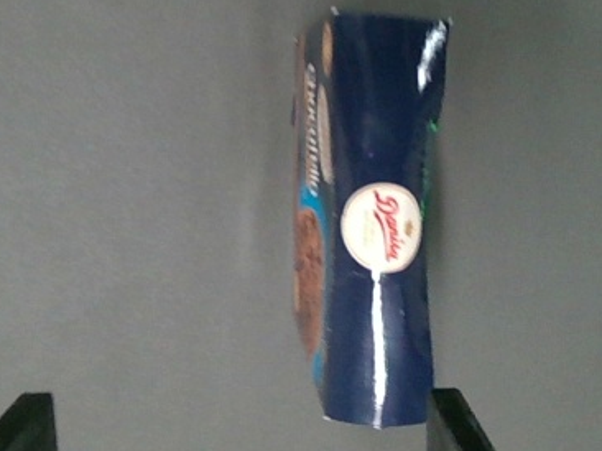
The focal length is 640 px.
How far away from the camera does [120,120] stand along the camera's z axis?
0.985 feet

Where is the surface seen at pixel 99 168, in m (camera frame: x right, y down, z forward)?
(-0.098, -0.028, 0.305)

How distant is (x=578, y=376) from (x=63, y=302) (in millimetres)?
262

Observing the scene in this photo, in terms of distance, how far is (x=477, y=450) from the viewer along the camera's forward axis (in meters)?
0.121

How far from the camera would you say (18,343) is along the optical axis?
12.63 inches

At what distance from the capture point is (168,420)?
0.326m

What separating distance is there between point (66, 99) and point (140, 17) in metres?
0.053

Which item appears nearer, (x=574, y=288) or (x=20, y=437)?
(x=20, y=437)

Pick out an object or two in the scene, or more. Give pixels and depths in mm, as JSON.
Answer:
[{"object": "cookie box", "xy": [369, 227], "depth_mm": 209}]

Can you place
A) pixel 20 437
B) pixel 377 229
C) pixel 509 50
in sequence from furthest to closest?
pixel 509 50
pixel 377 229
pixel 20 437

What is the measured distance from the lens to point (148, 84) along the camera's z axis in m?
0.296

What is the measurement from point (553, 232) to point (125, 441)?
0.782 ft

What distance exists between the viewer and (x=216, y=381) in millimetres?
322

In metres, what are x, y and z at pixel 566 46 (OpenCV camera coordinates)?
(0.125, -0.084, 0.299)

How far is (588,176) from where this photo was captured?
0.313m

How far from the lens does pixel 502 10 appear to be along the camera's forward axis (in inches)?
11.56

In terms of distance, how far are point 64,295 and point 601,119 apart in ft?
0.905

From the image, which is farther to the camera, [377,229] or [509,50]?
[509,50]
